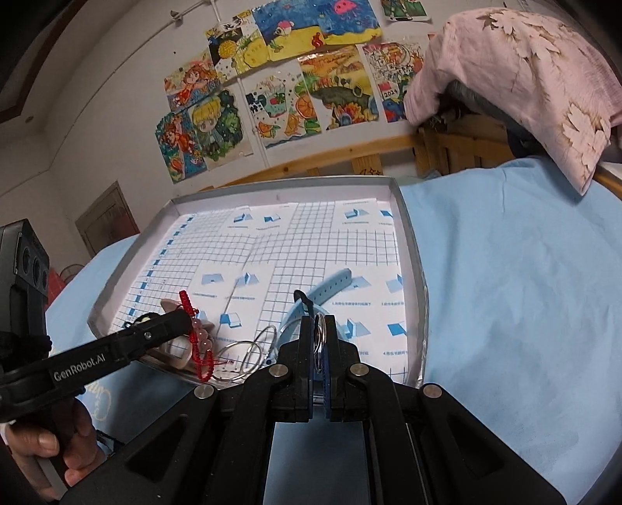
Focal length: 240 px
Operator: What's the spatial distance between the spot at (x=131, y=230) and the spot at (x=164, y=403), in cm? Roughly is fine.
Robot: about 164 cm
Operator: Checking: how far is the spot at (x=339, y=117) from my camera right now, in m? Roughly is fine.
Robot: about 0.86 m
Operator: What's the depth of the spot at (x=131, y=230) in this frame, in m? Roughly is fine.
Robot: about 1.30 m
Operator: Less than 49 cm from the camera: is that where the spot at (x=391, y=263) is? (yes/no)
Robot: yes
